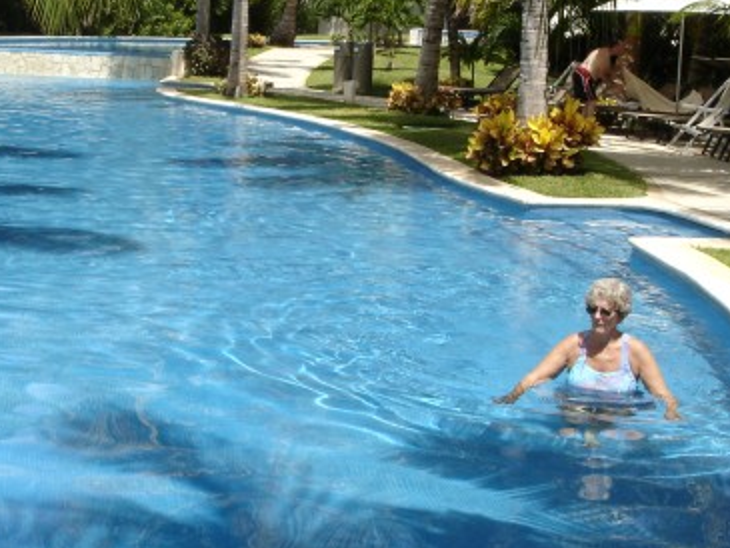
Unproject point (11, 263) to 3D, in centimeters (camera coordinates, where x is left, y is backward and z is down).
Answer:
(269, -1190, -8)

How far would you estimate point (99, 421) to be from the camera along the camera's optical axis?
8051 mm

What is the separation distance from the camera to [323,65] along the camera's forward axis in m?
38.3

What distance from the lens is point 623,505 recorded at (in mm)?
7126

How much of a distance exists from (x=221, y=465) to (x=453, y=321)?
358cm

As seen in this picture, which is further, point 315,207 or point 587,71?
point 587,71

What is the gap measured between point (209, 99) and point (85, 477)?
21.2 meters

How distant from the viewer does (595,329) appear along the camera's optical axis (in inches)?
325

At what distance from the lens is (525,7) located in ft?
56.9

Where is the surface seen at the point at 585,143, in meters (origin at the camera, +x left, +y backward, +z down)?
(-2.34, -16.93, -1.40)

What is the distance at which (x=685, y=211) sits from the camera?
14.4m

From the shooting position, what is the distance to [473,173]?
671 inches

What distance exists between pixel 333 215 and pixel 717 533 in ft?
28.1

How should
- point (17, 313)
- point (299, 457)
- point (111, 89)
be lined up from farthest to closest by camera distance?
point (111, 89)
point (17, 313)
point (299, 457)

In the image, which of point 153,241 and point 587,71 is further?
point 587,71

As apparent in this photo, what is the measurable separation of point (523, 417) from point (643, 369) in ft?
2.24

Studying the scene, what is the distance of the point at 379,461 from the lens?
7677 millimetres

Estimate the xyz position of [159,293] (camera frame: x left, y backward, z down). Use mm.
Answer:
(1462, -11148, 135)

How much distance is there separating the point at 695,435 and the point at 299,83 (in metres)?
25.5

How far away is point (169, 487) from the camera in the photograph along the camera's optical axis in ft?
23.1

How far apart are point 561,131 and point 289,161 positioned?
3948 mm

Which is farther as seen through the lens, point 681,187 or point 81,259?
point 681,187

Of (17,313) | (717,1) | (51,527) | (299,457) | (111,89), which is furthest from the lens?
(111,89)
